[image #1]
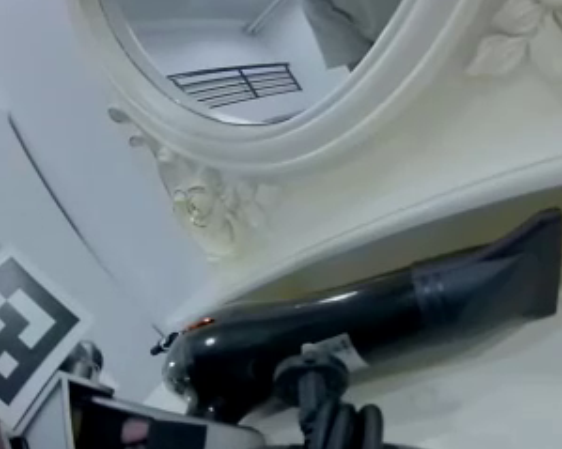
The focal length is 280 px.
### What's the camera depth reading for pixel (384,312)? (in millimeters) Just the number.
124

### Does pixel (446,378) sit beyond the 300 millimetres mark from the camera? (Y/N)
N

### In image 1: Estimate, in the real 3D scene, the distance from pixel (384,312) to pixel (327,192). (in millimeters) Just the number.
193

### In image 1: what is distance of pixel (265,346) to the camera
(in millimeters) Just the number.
143

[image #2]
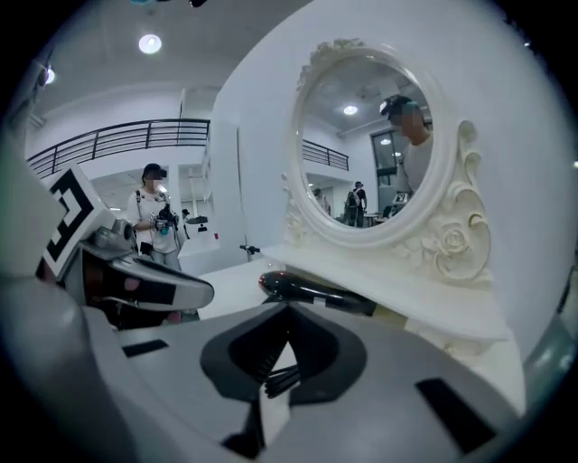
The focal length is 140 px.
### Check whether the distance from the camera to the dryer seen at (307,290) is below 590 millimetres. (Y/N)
Y

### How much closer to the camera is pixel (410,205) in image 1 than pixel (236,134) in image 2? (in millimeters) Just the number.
928

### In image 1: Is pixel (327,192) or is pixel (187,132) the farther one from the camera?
pixel (187,132)

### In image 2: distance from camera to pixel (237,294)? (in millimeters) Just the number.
417

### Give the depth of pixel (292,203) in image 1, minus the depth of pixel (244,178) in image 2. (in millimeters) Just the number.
-715

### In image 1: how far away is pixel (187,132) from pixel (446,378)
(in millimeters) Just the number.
385

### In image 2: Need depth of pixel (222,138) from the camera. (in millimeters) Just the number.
1010

